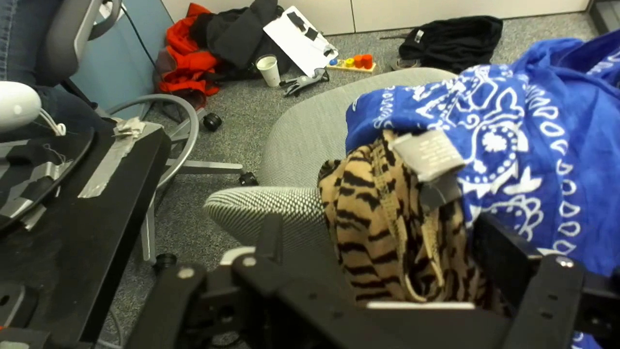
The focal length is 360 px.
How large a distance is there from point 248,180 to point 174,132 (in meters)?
0.351

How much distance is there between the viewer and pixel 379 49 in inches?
62.38

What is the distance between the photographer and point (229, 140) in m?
1.458

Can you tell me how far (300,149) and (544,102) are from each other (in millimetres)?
515

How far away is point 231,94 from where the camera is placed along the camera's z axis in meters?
1.633

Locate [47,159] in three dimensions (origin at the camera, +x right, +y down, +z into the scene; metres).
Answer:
(-0.241, -0.015, 0.325)

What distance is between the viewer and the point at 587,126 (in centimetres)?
15.8

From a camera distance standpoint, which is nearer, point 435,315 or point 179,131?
point 435,315

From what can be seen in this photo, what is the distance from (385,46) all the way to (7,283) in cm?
158.7

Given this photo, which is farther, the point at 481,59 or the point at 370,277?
the point at 481,59

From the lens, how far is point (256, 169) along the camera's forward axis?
133.2cm

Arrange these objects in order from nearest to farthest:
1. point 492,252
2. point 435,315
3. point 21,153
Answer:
point 435,315, point 492,252, point 21,153

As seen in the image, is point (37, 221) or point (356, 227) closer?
point (356, 227)

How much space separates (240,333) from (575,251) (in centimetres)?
13.9

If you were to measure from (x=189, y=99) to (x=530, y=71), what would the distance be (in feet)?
5.342

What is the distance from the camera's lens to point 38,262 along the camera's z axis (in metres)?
0.258

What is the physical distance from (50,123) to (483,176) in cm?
42.7

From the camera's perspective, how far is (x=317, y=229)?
0.196 meters

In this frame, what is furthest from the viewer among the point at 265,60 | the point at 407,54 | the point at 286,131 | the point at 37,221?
the point at 265,60

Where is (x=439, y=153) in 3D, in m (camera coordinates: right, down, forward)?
(0.056, -0.010, 0.155)

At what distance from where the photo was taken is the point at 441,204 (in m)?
0.152

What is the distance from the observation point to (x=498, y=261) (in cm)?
13.8

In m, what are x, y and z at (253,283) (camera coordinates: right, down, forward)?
(-0.017, 0.031, 0.103)
